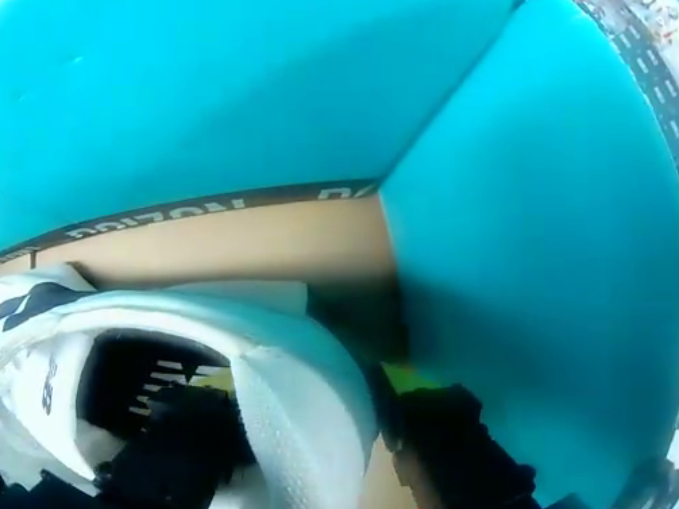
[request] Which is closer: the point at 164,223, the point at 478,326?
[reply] the point at 478,326
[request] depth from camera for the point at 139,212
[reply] 11.8 centimetres
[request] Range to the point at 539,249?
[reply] 6.5 centimetres
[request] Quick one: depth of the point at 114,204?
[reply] 10.1 centimetres
